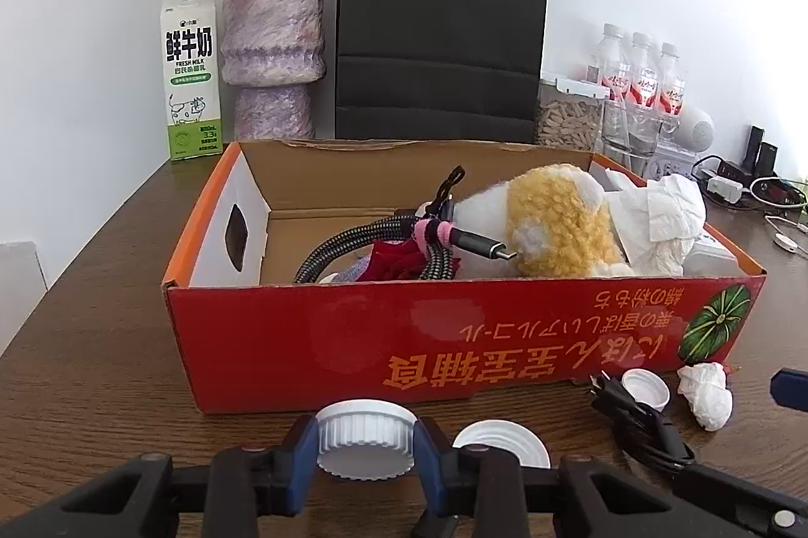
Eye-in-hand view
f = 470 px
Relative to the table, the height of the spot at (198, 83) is 103 mm.
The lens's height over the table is 164 mm.
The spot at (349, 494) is 0 mm above the table.
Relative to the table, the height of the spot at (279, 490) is 77 mm.
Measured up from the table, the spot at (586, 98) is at 106 mm.
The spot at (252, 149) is 67 mm above the table.
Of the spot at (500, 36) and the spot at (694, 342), the spot at (694, 342) is lower.
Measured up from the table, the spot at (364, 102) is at 72 mm.
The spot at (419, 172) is 43 mm above the table.
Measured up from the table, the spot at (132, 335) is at 0 mm.
